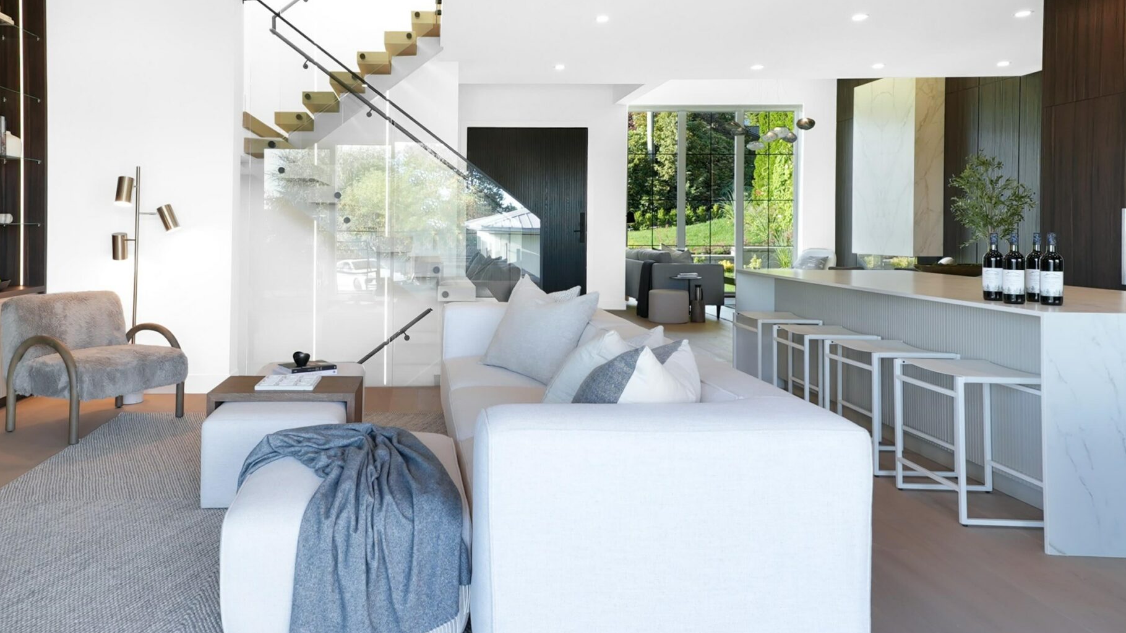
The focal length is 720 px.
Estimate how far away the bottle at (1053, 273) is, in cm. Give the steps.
Edges: (1051, 232), (1051, 305)
Actual span ≈ 30.3 cm
Apparent span = 305 - 232 = 73 px
Distance from the camera = focal length * actual span / apparent span = 720 * 30.3 / 73 = 298.8 cm
